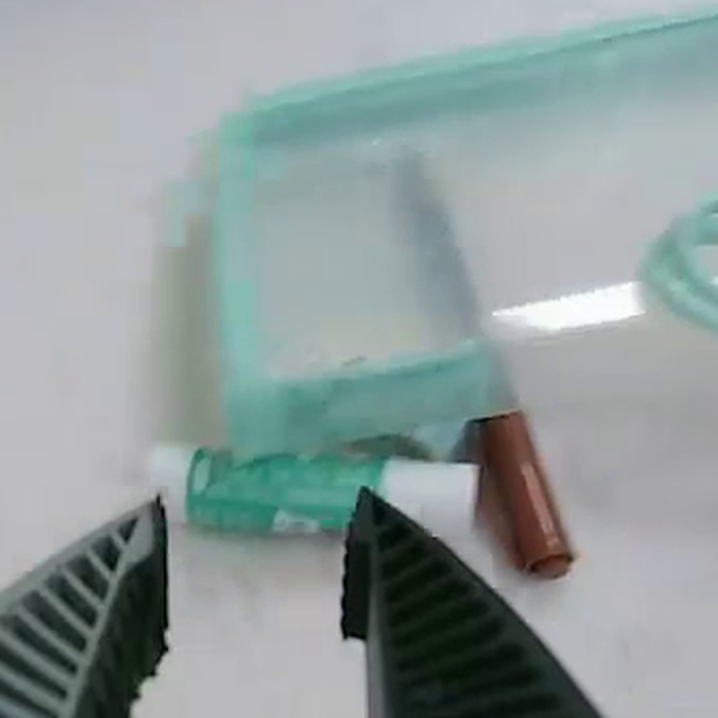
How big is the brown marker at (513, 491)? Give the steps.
Actual span: about 4.0 cm
Edges: (488, 418), (543, 575)
Span in pixels = sqrt((543 - 488)^2 + (575 - 418)^2) = 166 px
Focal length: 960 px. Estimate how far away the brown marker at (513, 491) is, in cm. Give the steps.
Distance = focal length * actual span / span in pixels = 960 * 4.0 / 166 = 23.1 cm
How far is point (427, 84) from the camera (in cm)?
31.7
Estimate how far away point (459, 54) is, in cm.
32.5
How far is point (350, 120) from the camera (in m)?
0.32
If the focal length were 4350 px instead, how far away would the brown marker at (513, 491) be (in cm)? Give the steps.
Distance = focal length * actual span / span in pixels = 4350 * 4.0 / 166 = 104.8 cm
